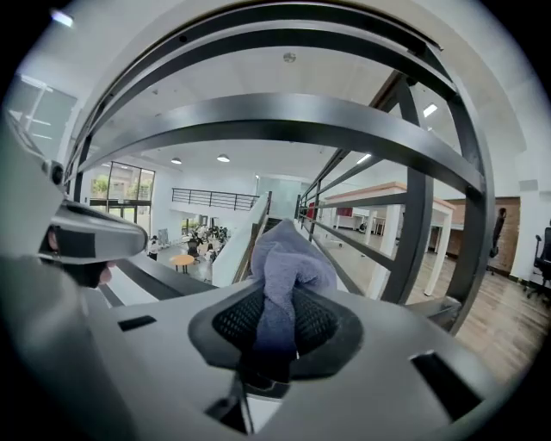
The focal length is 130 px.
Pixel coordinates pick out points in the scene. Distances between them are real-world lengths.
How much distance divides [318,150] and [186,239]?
35.809 feet

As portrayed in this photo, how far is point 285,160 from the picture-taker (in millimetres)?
6101

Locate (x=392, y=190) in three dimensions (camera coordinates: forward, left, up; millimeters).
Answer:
(584, -650, 153)

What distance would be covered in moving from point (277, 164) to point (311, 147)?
6.029ft

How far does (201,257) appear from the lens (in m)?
6.09

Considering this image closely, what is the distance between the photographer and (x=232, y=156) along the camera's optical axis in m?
6.28

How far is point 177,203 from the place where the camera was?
715.7 centimetres

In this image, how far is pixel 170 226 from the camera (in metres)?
7.43

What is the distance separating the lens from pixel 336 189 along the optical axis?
19.358 ft

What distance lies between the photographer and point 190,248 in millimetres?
5906

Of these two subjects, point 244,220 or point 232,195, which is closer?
point 244,220

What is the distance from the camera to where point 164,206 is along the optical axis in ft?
22.27

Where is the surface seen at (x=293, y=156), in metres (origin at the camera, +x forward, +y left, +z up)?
(5.971, -0.814, 3.002)

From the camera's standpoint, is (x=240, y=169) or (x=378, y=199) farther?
(x=240, y=169)

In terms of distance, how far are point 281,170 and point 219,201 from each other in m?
3.76

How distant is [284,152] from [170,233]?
28.838ft

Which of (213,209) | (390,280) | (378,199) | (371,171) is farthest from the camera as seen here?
(213,209)

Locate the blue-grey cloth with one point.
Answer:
(281, 255)
